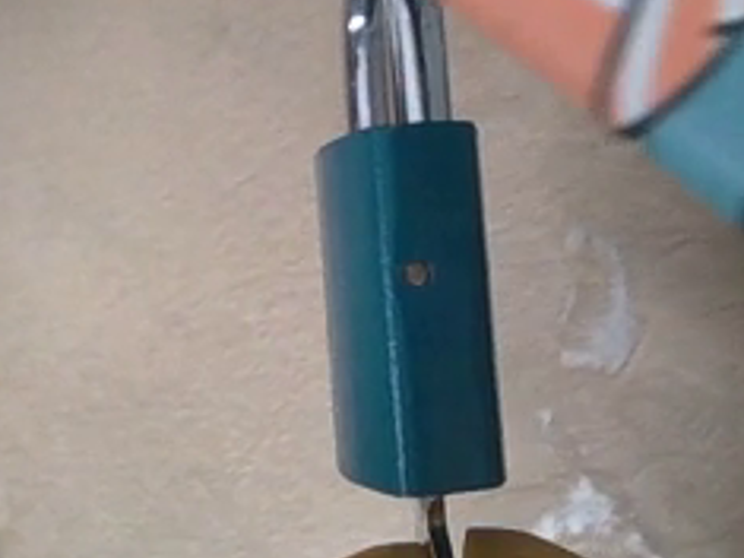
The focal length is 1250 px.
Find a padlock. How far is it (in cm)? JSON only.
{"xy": [406, 302], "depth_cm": 8.0}
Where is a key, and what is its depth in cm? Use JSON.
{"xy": [438, 534], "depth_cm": 8.9}
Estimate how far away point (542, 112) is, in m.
0.131
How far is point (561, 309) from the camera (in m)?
0.126
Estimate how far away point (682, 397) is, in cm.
11.7
